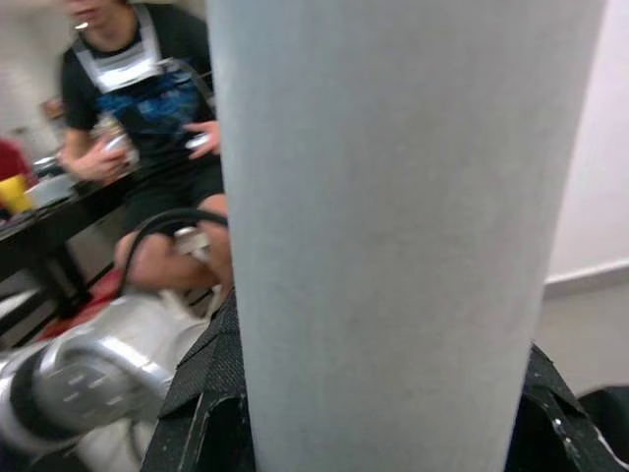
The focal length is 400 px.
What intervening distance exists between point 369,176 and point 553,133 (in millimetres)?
21

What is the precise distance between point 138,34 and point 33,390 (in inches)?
40.17

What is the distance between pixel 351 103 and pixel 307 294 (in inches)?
0.92

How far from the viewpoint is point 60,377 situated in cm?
22.5

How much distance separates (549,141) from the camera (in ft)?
0.145

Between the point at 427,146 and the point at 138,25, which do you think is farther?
the point at 138,25

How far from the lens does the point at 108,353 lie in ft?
0.733

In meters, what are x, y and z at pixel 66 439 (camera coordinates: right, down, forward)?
(-0.149, 0.124, 0.237)

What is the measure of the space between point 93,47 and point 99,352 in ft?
3.427

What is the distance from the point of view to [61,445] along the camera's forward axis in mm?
240

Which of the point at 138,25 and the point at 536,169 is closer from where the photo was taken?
the point at 536,169

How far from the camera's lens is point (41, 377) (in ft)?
0.744

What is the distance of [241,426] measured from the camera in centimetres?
6.2

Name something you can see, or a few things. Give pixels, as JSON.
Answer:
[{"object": "seated person", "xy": [147, 109]}]

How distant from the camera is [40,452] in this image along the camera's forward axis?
236 millimetres

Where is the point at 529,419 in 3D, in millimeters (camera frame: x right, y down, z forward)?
(35, 30, 63)

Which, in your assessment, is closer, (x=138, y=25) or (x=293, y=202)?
(x=293, y=202)

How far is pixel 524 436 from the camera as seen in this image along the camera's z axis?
64 mm
